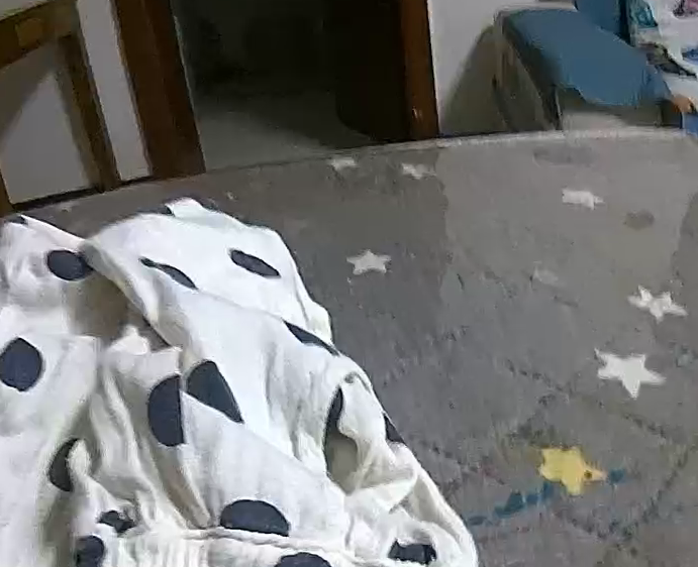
Could you figure out which of the point at (279, 0) and the point at (180, 364) is farther away?
the point at (279, 0)

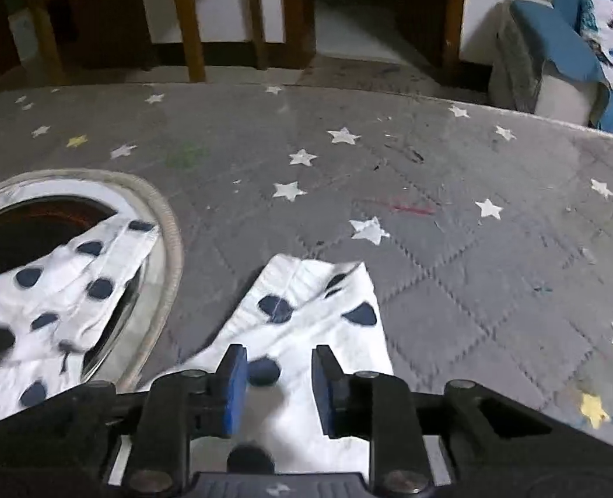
Could you figure out which of the point at (537, 45) and the point at (246, 136) is farther away?
the point at (537, 45)

